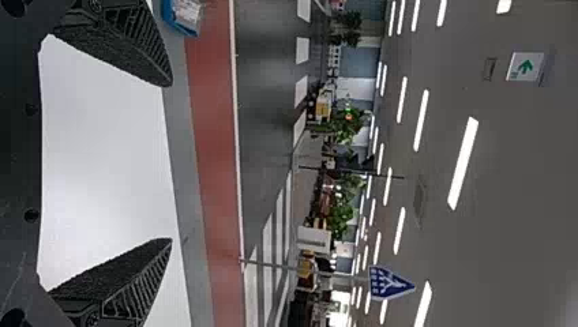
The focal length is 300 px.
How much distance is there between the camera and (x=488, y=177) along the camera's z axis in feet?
10.569

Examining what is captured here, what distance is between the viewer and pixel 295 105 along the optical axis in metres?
6.662

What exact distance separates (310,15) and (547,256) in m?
7.311

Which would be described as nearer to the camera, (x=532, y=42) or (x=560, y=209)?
(x=560, y=209)

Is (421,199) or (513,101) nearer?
(513,101)

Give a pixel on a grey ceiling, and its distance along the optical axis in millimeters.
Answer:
(491,251), 3052 millimeters

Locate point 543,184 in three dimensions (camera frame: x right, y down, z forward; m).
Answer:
(2.055, 0.181, 2.363)

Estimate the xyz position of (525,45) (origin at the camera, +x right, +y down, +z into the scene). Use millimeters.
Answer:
(2229, -1102, 2756)

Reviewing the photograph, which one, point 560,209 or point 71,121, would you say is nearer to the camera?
point 71,121

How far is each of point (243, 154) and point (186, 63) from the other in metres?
1.577

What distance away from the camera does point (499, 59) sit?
10.501ft

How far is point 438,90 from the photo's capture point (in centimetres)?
521.5

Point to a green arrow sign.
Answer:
(524,66)

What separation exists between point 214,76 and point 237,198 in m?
1.465

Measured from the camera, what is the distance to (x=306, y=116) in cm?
885.9

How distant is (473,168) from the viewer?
3605mm

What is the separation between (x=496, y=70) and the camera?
10.647ft

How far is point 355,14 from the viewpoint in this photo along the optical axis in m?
13.112

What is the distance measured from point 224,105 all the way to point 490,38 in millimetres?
3201
